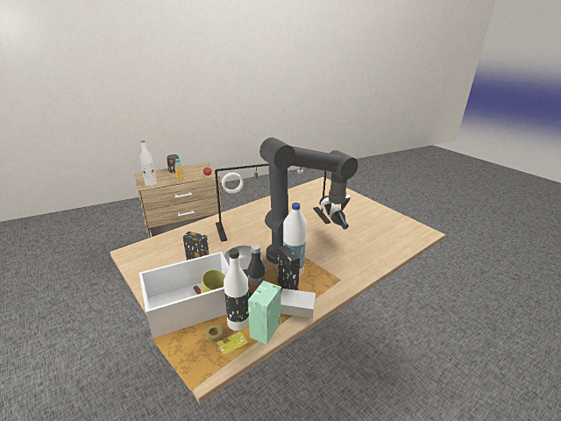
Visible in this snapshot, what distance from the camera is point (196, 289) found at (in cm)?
127.4

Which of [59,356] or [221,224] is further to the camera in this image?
[59,356]

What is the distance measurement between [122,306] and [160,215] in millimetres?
665

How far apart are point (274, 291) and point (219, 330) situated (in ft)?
0.77

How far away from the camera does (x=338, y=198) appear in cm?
146.3

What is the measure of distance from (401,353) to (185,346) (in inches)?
56.90

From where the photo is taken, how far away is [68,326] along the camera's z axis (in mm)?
2159

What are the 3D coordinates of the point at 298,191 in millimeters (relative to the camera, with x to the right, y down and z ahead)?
(107, -112, 2033)

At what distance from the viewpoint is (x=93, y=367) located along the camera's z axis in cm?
191.8

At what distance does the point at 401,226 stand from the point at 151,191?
1.55 m

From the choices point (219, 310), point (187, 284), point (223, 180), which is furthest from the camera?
point (223, 180)

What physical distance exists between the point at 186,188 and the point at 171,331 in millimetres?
1352

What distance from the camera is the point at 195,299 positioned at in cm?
111.1

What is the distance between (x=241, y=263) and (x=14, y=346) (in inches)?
64.34

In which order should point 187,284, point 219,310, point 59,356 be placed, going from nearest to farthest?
point 219,310 → point 187,284 → point 59,356

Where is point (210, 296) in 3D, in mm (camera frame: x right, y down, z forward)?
(-231, 286, 1134)

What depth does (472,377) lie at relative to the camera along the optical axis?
1.90m

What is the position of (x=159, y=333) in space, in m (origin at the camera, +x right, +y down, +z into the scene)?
(-0.392, 0.401, 1.113)

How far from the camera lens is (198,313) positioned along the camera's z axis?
1144 mm

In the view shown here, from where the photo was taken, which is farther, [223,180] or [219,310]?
[223,180]

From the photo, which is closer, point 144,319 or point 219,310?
point 219,310

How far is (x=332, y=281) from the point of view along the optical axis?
4.442ft

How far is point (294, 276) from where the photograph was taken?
1.24 meters
